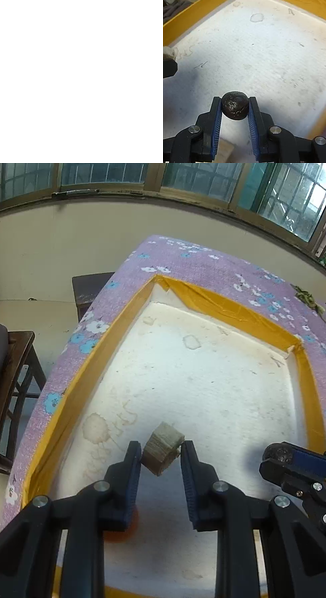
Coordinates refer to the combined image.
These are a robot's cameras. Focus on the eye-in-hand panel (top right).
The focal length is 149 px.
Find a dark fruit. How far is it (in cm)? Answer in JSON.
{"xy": [235, 106], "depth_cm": 10.9}
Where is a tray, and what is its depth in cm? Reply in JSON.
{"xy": [282, 56], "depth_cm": 18.1}
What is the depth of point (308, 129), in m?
0.125
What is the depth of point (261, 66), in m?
0.180
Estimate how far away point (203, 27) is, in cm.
24.2
